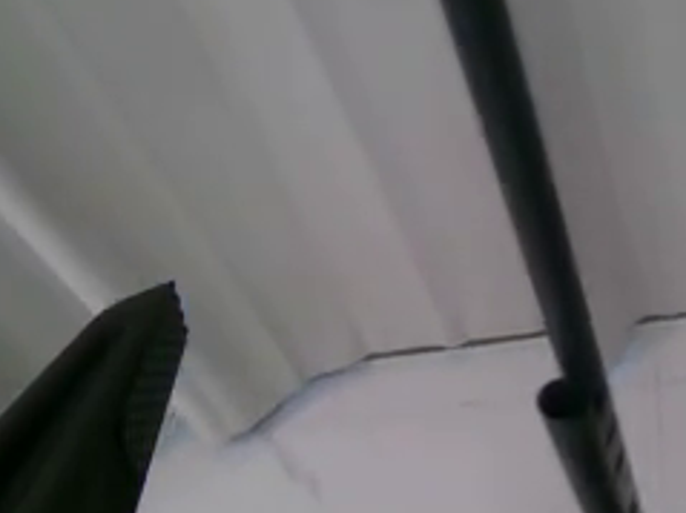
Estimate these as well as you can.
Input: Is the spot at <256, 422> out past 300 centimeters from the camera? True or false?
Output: false
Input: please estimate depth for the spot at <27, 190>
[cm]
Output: 117 centimeters
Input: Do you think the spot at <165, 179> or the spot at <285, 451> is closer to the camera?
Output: the spot at <165, 179>
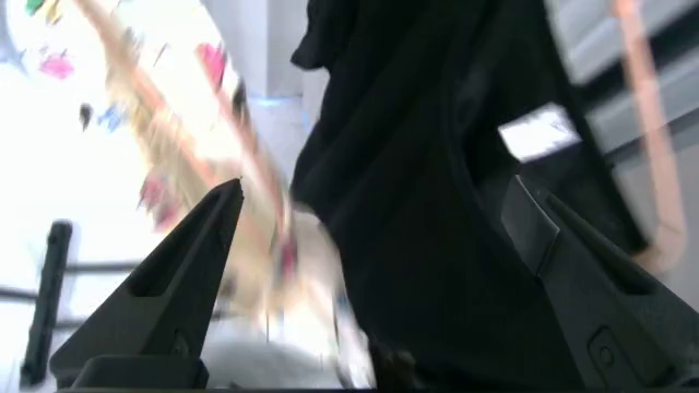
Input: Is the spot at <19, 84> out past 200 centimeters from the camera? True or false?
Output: false
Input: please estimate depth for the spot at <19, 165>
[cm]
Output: 101 centimeters
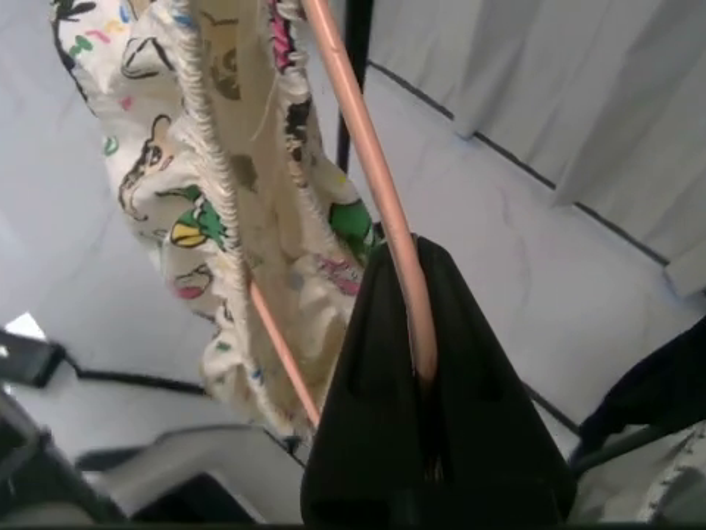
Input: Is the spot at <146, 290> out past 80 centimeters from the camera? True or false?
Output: true
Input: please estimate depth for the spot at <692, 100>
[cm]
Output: 110 centimeters
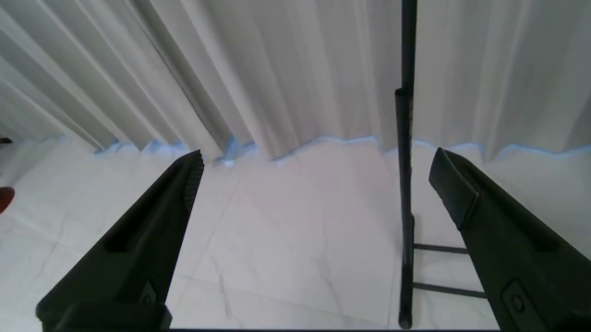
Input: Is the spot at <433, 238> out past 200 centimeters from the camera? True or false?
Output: false
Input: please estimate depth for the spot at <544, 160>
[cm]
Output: 119 centimeters
